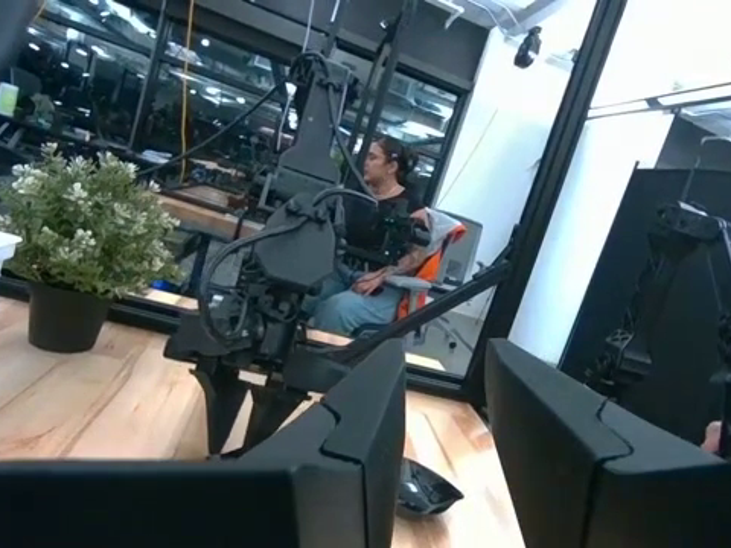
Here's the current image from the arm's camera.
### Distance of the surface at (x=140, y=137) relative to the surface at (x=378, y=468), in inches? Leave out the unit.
161.7

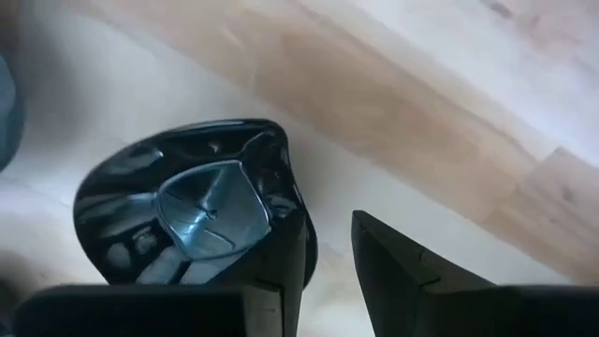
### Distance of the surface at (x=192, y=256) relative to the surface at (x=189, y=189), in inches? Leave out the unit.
1.0

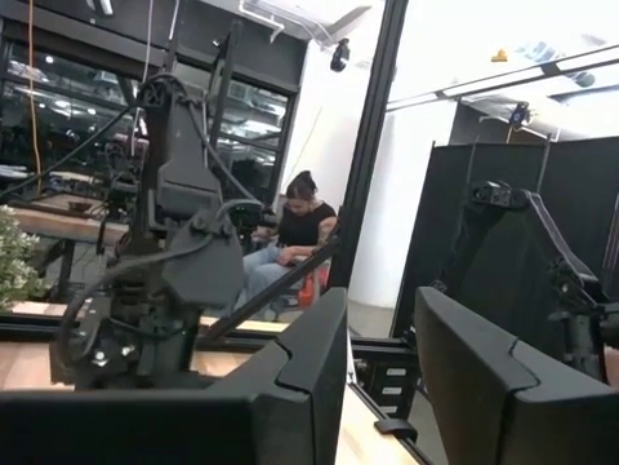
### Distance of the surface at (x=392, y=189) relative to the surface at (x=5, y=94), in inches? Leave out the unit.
125.0

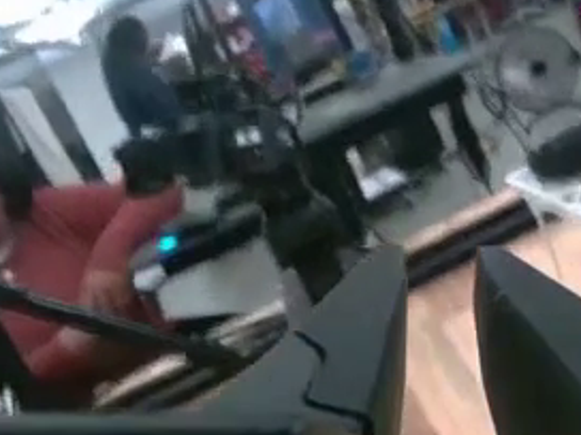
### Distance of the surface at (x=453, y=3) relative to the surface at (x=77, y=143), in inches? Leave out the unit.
89.6

